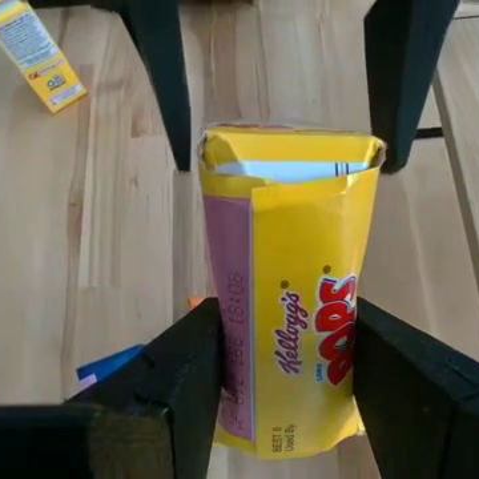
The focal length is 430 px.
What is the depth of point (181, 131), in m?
0.123
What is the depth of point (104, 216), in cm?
41.7
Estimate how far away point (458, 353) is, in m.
0.073
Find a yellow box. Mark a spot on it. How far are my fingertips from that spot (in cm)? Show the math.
Where the fingertips would meet: pixel (289, 313), depth ≈ 10.9 cm
Yellow box: pixel (13, 21), depth ≈ 34.8 cm
Ahead = object depth − fingertip depth = 34.8 − 10.9 = 23.9 cm
Right of the fingertips ≈ -20.1 cm
Down from the fingertips ≈ -19.6 cm
Distance = √(ahead² + right² + down²) = √(23.9² + (-20.1)² + (-19.6)²) = 36.9 cm
